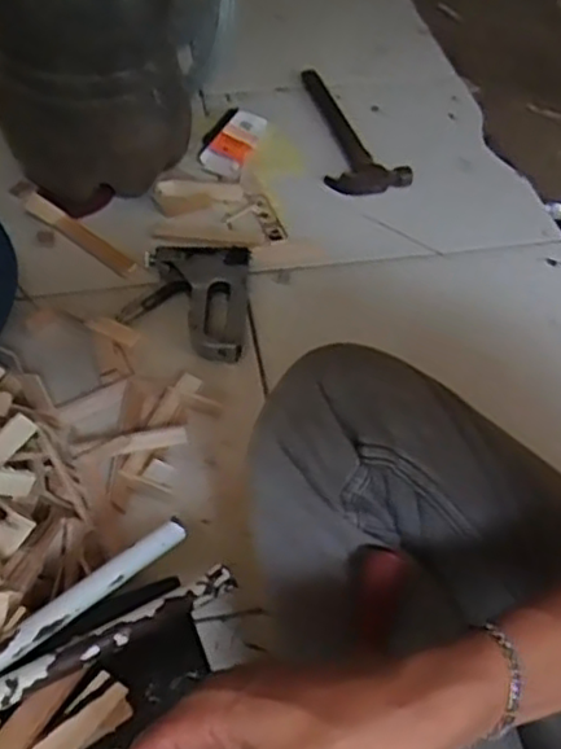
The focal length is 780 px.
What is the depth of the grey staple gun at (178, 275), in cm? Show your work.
Edge pixels: (116, 317), (248, 316)
Physical size parallel to the image plane ≈ 14.1 cm
Size in pixels = √((248 - 116)² + (317 - 316)²) = 132 px
Depth = focal length · physical size / size in pixels = 780 · 14.1 / 132 = 83.3 cm
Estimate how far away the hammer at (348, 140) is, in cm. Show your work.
Edge pixels: (300, 72), (410, 185)
Physical size parallel to the image plane ≈ 21.9 cm
Size in pixels = √((410 - 300)² + (185 - 72)²) = 158 px
Depth = focal length · physical size / size in pixels = 780 · 21.9 / 158 = 108.1 cm
